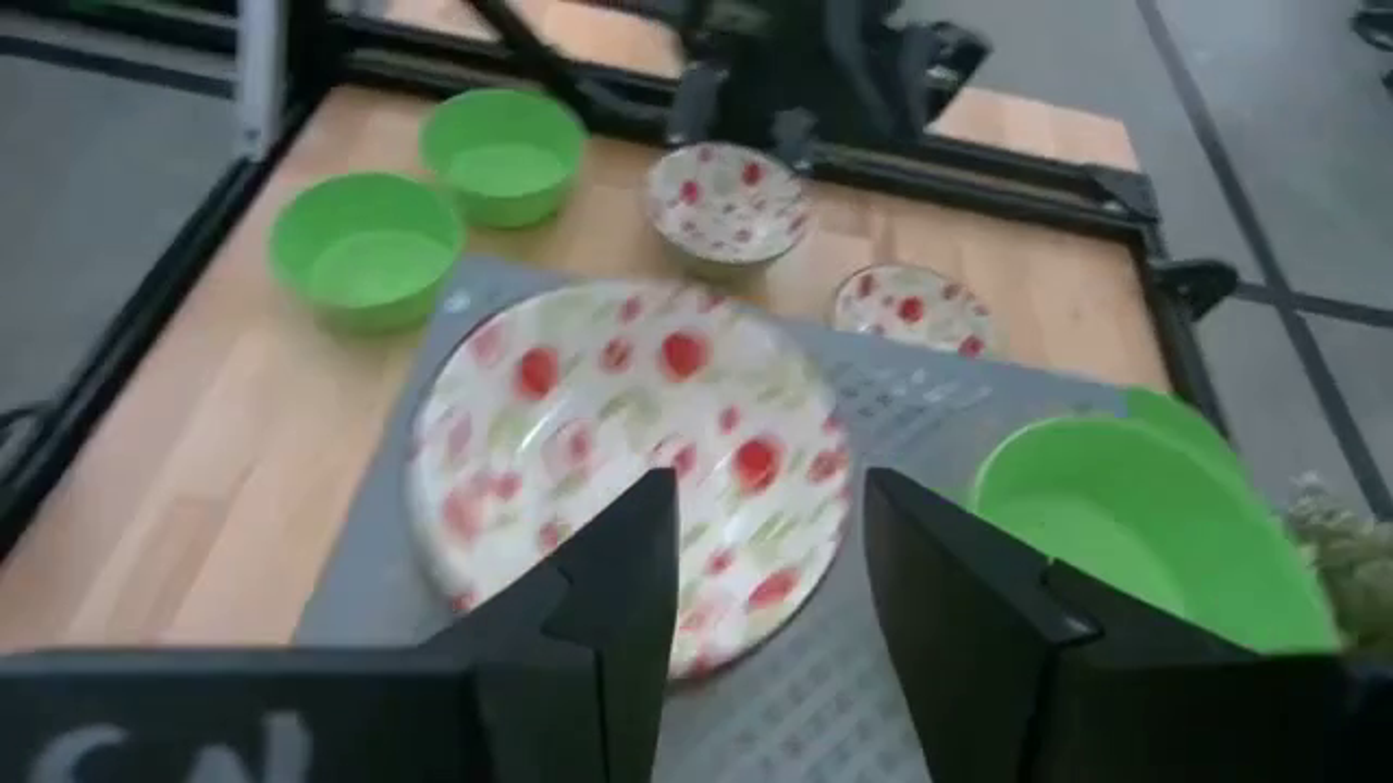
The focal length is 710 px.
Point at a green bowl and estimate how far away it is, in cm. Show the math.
Position in the image: (501, 133)
Endpoints: (423, 158), (580, 158)
Apparent size = 580 − 423 = 157 px
Physical size ≈ 12.2 cm
Distance = focal length × physical size / apparent size = 710 × 12.2 / 157 = 55.2 cm
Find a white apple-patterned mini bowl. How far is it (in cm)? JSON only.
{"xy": [728, 207], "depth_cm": 57.1}
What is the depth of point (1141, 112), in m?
2.376
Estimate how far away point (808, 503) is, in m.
0.225
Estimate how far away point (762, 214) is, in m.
0.565
